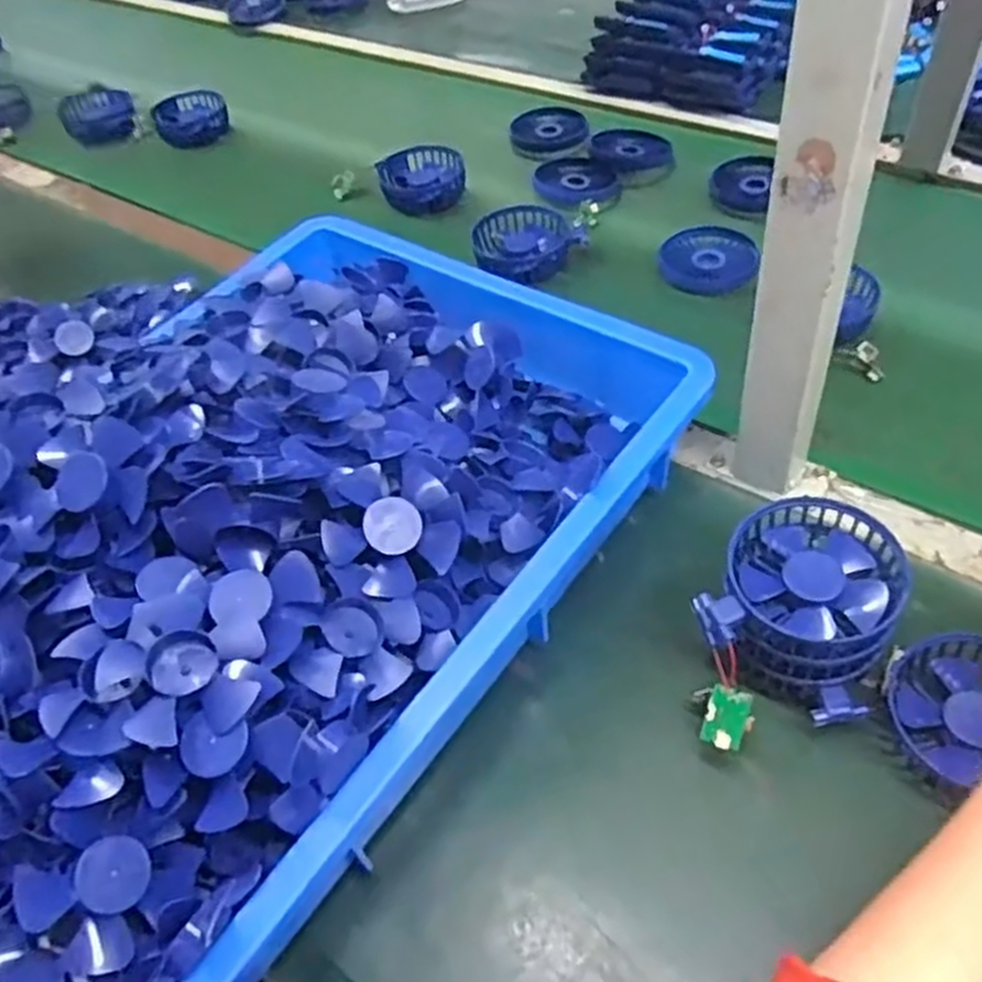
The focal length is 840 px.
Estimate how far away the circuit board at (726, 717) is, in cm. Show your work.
Edge pixels: (736, 688), (720, 751)
Actual size ~ 3.4 cm
Apparent size = sqrt((736 - 720)**2 + (751 - 688)**2) = 65 px
Distance = focal length * actual size / apparent size = 840 * 3.4 / 65 = 43.9 cm
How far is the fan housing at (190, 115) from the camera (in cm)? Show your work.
Edge pixels: (151, 119), (229, 119)
Actual size ~ 9.3 cm
Apparent size = 229 - 151 = 78 px
Distance = focal length * actual size / apparent size = 840 * 9.3 / 78 = 100.2 cm
